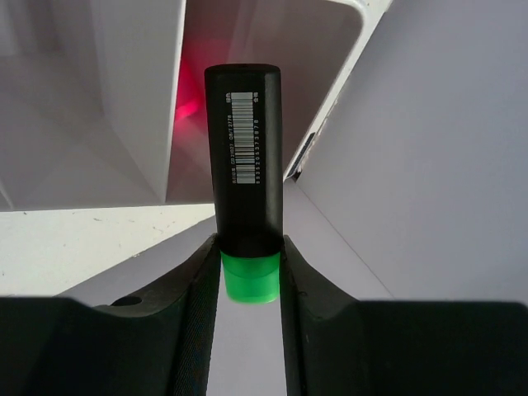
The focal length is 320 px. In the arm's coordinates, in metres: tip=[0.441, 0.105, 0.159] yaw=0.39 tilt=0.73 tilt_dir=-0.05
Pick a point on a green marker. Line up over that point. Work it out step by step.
Green marker: at (242, 92)
Where the gripper would land: (209, 187)
Error right in the picture ≈ 0.017 m
Error up in the picture ≈ 0.064 m
Picture right, in the arm's axes = (cos(yaw), sin(yaw)) = (cos(0.39), sin(0.39)) = (0.925, 0.380)
Picture up, in the arm's axes = (-sin(yaw), cos(yaw)) = (-0.380, 0.925)
Move = error right * picture right + error up * picture up = 0.017 * (0.925, 0.380) + 0.064 * (-0.380, 0.925) = (-0.009, 0.066) m
Target = tip + move = (0.441, 0.105) + (-0.009, 0.066) = (0.432, 0.171) m
Length of the move = sqrt((-0.009)^2 + 0.066^2) = 0.067 m
Already lined up (within 0.02 m)? 0.067 >= 0.02, so no
